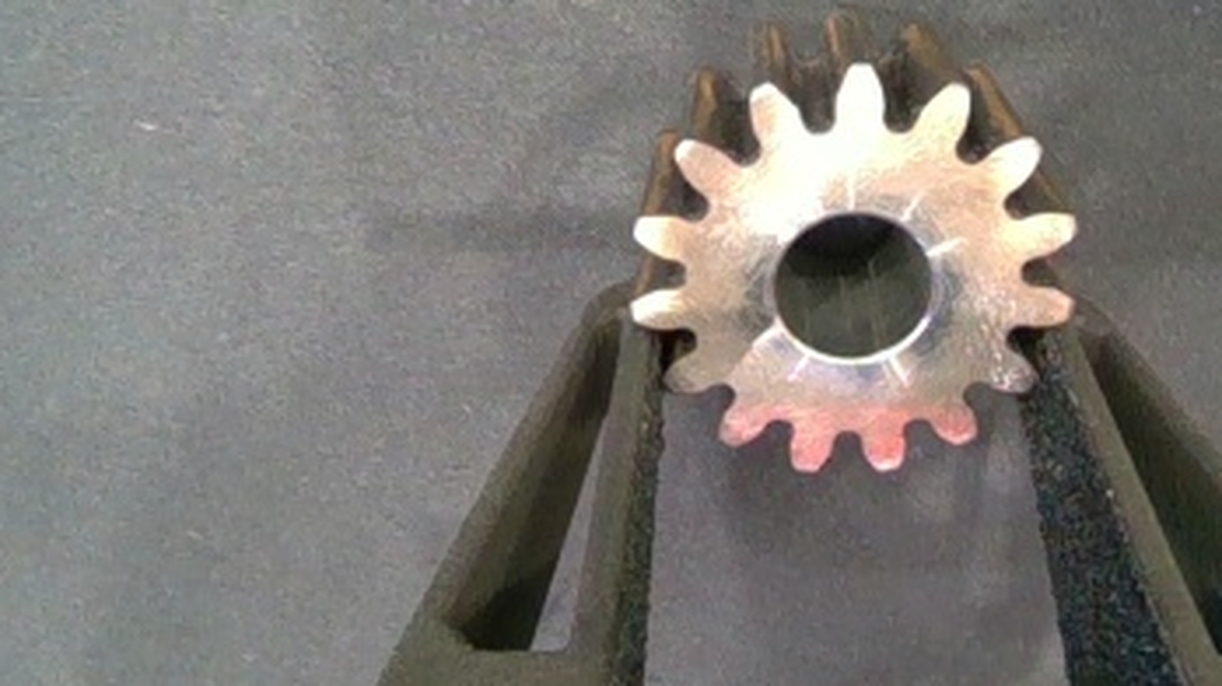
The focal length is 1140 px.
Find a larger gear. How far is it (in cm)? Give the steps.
Position in the image: (856, 180)
Edge pixels: (669, 260), (1025, 276)
Span in the image = √((1025 - 669)² + (276 - 260)²) = 356 px
Real span ≈ 3.5 cm
Depth = focal length × real span / span in the image = 1140 × 3.5 / 356 = 11.2 cm
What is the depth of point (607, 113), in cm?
12.5
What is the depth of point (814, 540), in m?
0.157
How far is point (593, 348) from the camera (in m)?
0.115
